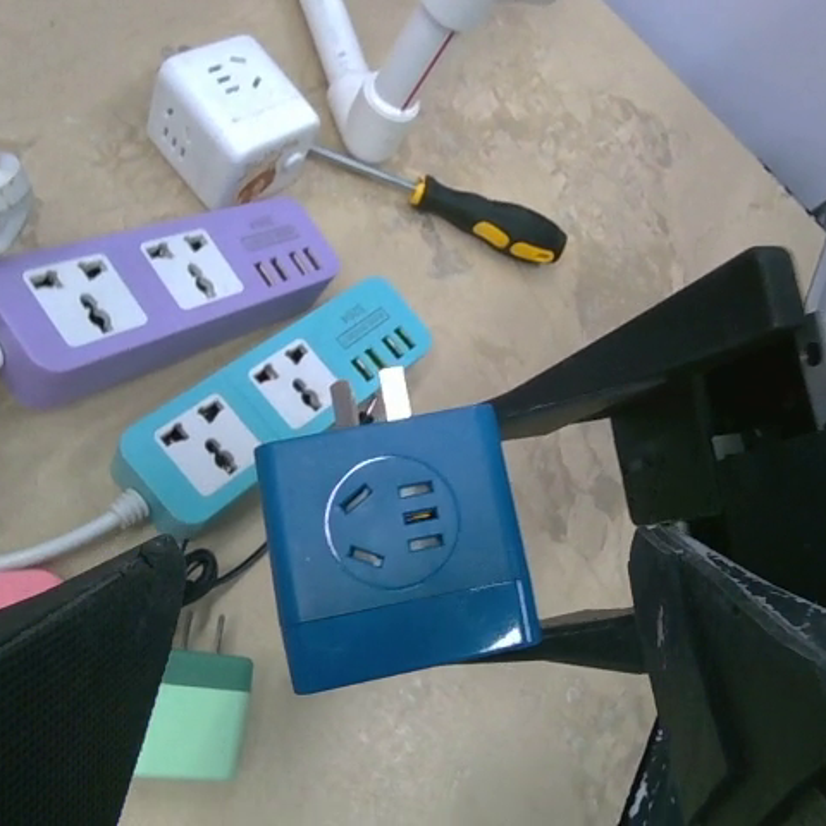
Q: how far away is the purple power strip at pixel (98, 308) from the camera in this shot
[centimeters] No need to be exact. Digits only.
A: 28
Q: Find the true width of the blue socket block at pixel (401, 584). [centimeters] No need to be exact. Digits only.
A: 6
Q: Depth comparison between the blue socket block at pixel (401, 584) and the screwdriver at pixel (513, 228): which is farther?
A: screwdriver
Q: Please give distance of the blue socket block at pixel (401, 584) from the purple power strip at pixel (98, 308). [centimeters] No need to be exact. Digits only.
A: 19
